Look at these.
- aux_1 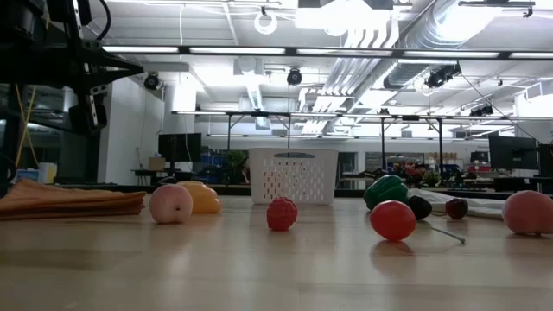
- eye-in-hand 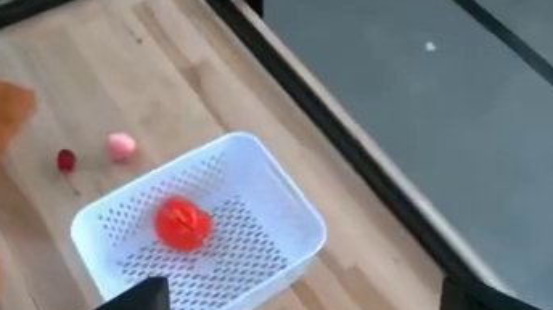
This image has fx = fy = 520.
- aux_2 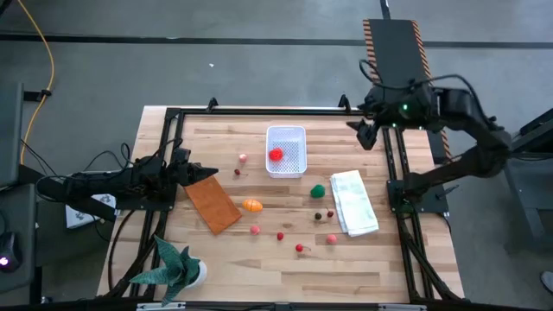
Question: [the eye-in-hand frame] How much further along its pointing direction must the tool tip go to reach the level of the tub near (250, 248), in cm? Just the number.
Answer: 40.0

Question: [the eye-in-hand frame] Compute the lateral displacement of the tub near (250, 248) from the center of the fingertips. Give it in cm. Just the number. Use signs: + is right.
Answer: -2.4

